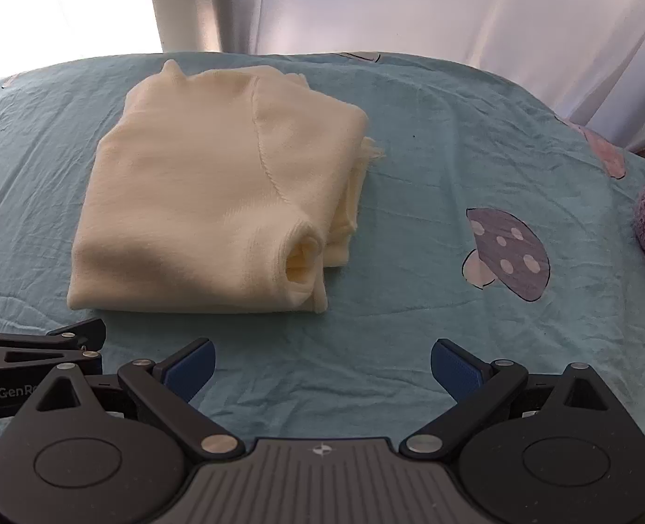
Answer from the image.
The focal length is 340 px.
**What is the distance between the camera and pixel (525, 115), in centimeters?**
36.3 cm

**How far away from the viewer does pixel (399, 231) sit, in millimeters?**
276 mm

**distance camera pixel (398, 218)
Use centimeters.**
28.2 cm

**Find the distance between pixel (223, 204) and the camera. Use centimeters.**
22.3 cm

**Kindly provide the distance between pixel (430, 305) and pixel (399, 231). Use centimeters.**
6.6 cm

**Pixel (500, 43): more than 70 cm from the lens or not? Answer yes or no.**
No

